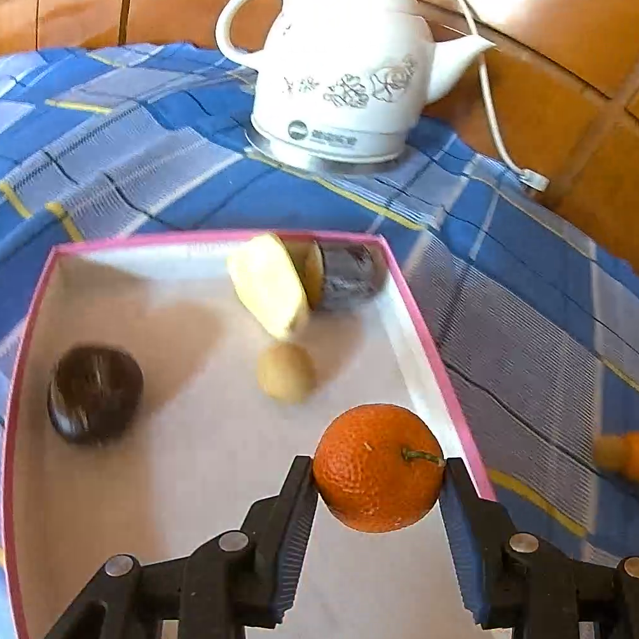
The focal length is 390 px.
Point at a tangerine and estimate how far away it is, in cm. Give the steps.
Pixel: (377, 465)
Edge pixels: (358, 406), (399, 528)
Apparent size = √((399 - 358)² + (528 - 406)²) = 129 px
True size ≈ 3.7 cm
Distance from the camera = focal length · true size / apparent size = 390 · 3.7 / 129 = 11.2 cm
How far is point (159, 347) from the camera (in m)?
0.168
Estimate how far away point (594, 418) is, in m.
0.248
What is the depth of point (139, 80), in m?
0.328
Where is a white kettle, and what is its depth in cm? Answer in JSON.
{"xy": [349, 63], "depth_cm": 22.2}
